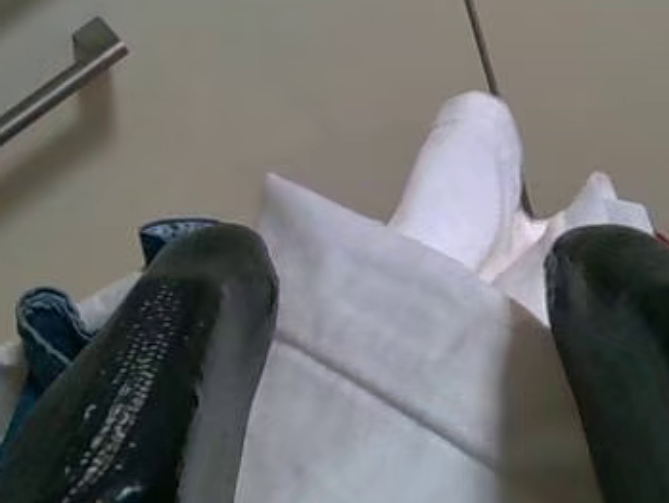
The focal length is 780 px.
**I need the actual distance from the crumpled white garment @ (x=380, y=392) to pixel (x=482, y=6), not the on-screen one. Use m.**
~0.394 meters

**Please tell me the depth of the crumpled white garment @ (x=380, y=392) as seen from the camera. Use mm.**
~103 millimeters

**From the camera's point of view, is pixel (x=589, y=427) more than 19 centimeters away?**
nope

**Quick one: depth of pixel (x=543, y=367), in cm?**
~9.8 centimeters

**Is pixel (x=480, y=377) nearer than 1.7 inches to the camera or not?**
nope

